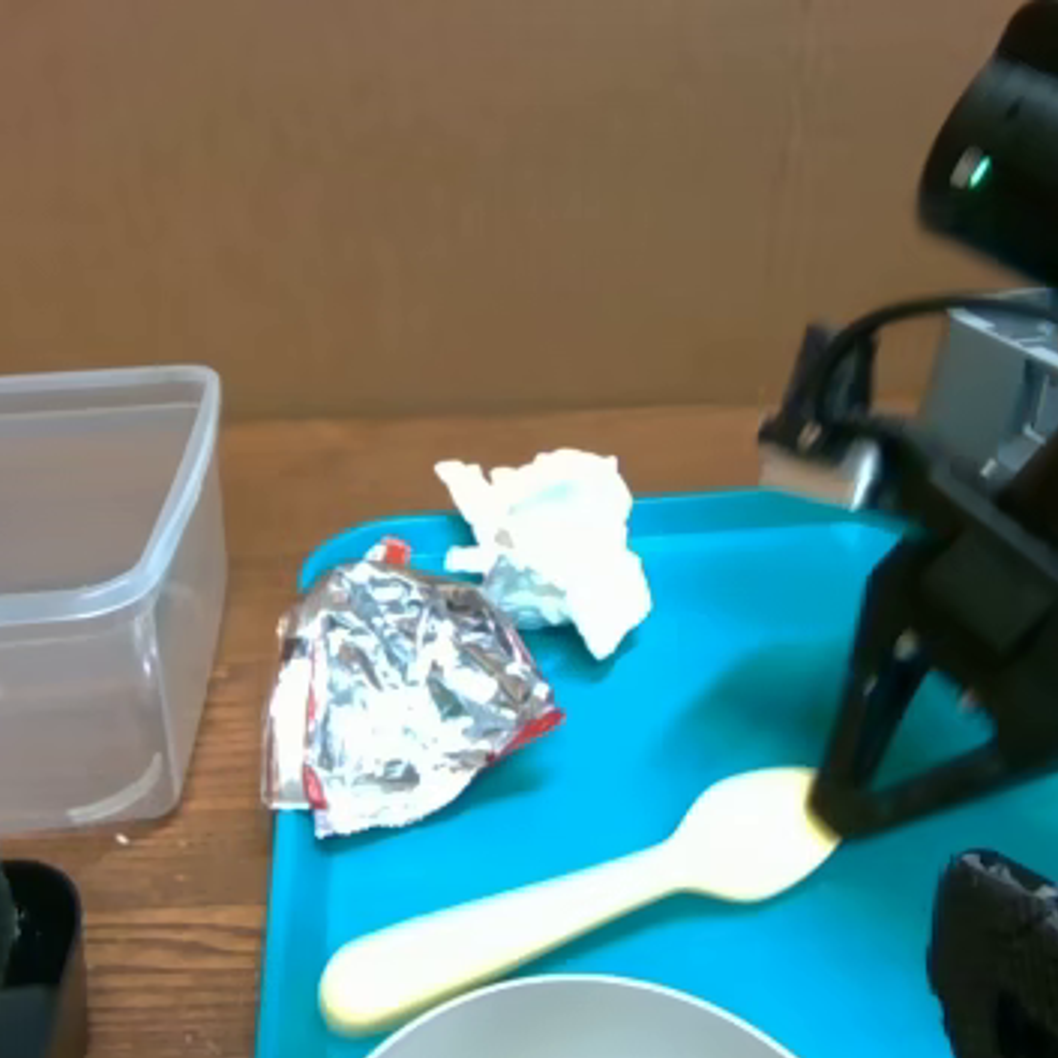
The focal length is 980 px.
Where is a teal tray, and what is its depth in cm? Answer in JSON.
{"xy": [705, 702], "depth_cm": 36.8}
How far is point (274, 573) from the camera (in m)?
0.461
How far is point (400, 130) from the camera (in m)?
0.539
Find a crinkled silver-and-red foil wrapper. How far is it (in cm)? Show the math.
Location: (415, 690)
Opposite edges: (264, 777), (495, 611)
Size in pixels = √((495 − 264)² + (777 − 611)²) = 284 px
Actual size ≈ 9.3 cm
Distance from the camera = focal length × actual size / size in pixels = 980 × 9.3 / 284 = 32.1 cm
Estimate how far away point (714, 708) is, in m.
0.364
